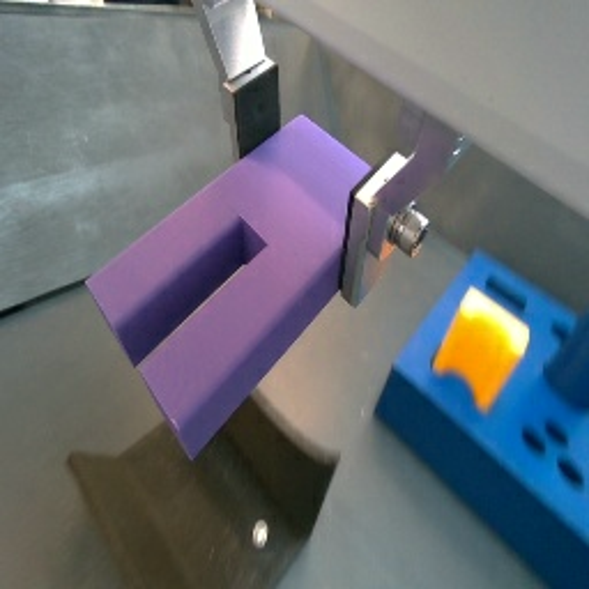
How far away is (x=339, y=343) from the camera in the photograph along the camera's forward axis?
371mm

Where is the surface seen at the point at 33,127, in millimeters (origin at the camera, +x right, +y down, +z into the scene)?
(-239, -118, 334)

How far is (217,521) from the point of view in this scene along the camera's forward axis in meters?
0.236

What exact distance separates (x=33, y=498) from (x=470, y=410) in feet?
1.026

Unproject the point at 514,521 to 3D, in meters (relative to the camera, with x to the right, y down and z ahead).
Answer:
(0.167, 0.125, 0.262)

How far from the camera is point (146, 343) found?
0.126 m

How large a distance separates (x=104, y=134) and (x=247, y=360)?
349 millimetres

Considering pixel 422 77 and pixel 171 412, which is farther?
pixel 171 412

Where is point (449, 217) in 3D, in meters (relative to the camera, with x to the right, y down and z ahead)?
(0.245, -0.087, 0.541)

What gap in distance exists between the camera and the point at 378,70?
0.246ft

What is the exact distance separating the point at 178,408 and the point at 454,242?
533mm

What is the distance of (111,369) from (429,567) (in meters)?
0.270

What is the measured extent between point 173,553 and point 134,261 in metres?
0.161

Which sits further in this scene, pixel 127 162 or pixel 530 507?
pixel 127 162

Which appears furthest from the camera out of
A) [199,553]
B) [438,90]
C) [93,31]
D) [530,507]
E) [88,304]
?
[93,31]

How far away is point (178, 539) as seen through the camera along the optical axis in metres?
0.225

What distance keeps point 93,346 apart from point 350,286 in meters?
0.262

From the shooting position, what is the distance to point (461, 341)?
0.286 metres

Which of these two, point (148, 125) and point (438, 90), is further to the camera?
point (148, 125)

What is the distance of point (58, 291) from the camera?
33.7 cm

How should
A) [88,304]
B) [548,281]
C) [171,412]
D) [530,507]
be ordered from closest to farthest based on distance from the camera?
[171,412]
[530,507]
[88,304]
[548,281]

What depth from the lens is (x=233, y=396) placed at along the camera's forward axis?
4.47 inches

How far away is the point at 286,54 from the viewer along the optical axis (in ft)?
1.870
